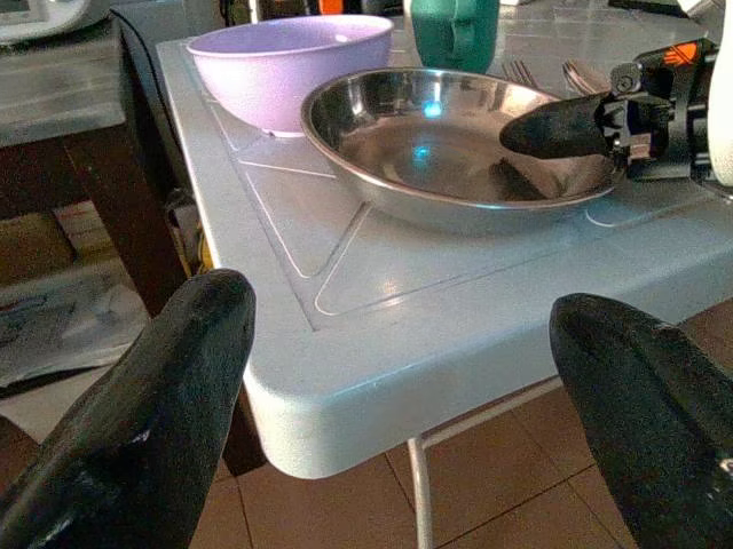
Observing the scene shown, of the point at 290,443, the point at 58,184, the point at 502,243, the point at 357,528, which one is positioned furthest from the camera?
the point at 357,528

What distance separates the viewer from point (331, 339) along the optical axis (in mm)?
182

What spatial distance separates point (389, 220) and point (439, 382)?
3.91 inches

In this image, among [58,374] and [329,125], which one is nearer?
[329,125]

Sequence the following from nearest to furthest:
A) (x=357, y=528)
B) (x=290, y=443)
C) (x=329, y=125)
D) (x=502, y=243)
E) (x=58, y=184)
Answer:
(x=290, y=443), (x=502, y=243), (x=329, y=125), (x=58, y=184), (x=357, y=528)

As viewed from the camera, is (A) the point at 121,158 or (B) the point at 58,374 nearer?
(A) the point at 121,158

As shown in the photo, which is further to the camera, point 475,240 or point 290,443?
point 475,240

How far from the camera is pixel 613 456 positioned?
78 millimetres

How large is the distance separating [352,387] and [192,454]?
9.7 cm

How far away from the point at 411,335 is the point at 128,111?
17.49 inches

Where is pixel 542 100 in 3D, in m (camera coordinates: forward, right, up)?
(0.283, 0.105, 0.106)

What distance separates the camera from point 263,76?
28.4cm

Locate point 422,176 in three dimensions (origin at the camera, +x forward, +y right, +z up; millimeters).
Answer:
(274, 30, 57)

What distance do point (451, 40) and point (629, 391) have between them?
0.36m

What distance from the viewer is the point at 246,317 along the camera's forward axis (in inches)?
3.79

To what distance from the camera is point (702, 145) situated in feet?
0.65

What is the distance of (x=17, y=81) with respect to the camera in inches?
20.92

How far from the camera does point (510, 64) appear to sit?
1.458 feet

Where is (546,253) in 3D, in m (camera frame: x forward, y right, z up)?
(0.216, 0.082, 0.009)

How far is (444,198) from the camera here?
201 mm

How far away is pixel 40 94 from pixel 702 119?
22.85 inches

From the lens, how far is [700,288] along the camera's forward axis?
0.719 feet

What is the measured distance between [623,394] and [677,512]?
1.8 centimetres
